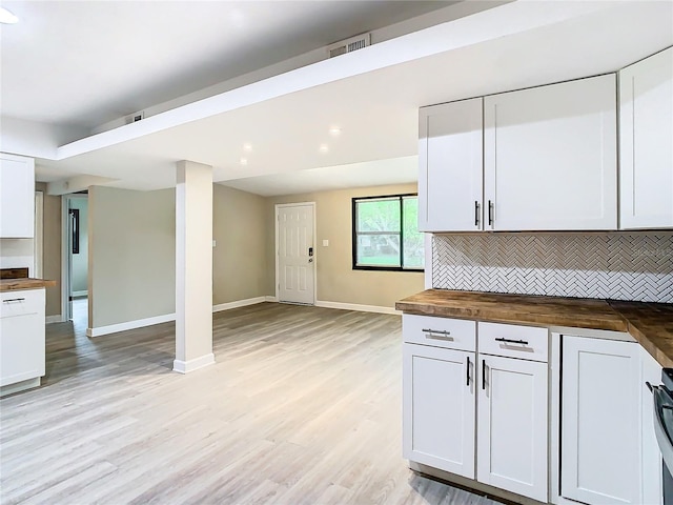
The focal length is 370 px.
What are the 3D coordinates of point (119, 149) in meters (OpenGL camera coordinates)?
(-1.89, 0.89, -3.22)

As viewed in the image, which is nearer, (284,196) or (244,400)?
(244,400)

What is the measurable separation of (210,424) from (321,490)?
108 cm

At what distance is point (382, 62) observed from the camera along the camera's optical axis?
5.64 ft

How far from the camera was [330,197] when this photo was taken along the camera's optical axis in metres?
7.24

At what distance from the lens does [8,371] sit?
3.11m

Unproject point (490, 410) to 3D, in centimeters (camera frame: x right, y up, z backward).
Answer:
(73, -75, -177)

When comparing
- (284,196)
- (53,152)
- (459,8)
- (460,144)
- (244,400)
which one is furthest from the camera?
(284,196)

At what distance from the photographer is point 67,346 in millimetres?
4613

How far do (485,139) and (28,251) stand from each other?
4322 millimetres

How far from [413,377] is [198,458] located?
138 centimetres

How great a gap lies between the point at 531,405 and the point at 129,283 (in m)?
5.55

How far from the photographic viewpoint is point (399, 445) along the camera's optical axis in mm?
2348

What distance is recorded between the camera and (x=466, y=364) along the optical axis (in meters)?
1.81

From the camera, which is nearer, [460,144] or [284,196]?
[460,144]

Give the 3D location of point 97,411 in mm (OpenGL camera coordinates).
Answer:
(-1827, -1216, -2828)

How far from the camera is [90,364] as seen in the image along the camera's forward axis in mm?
3945

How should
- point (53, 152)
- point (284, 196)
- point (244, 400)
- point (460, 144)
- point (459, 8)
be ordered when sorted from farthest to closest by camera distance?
point (284, 196)
point (53, 152)
point (244, 400)
point (460, 144)
point (459, 8)

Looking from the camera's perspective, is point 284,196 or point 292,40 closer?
point 292,40

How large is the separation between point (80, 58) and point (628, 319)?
328 cm

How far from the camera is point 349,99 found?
6.84ft

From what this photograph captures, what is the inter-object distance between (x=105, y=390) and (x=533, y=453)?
3.31 m

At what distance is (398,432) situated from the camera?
251 centimetres
